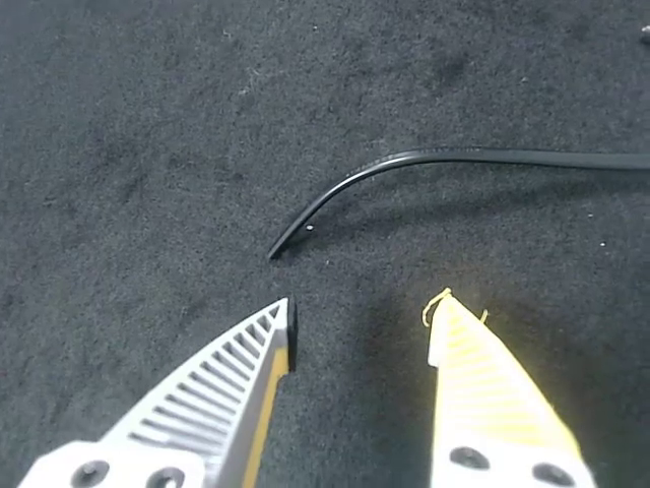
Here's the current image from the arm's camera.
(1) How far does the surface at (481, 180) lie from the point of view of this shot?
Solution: 152 millimetres.
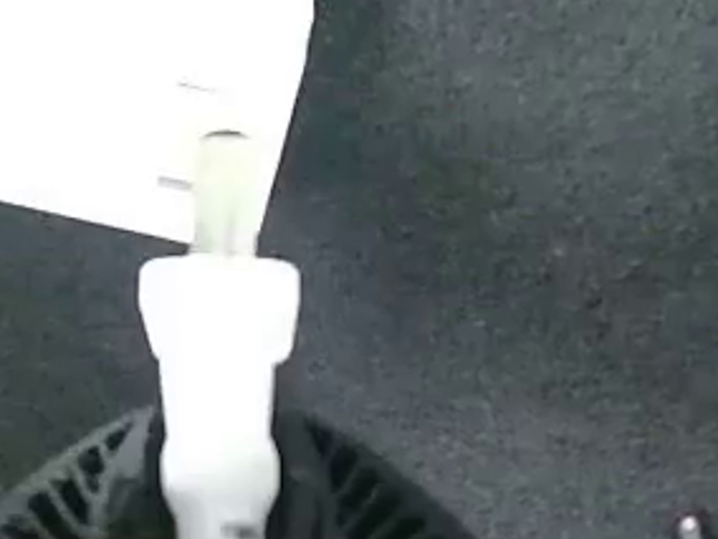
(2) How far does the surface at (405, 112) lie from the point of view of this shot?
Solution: 144 millimetres.
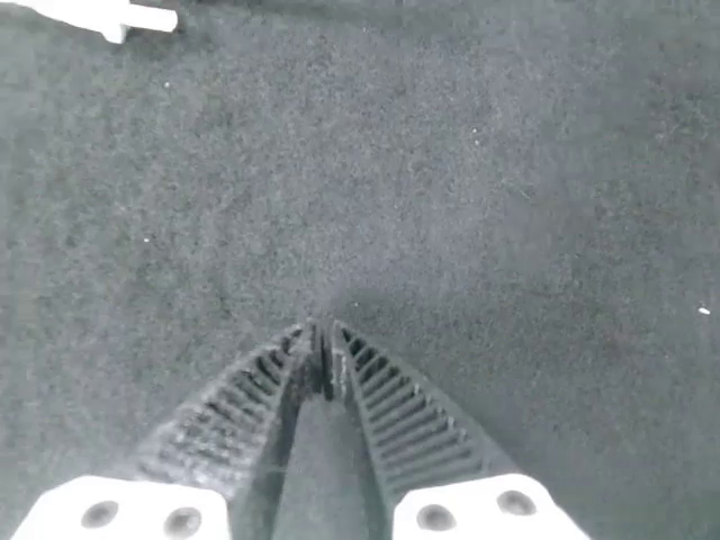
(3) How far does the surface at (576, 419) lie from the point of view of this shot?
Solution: 137 millimetres.
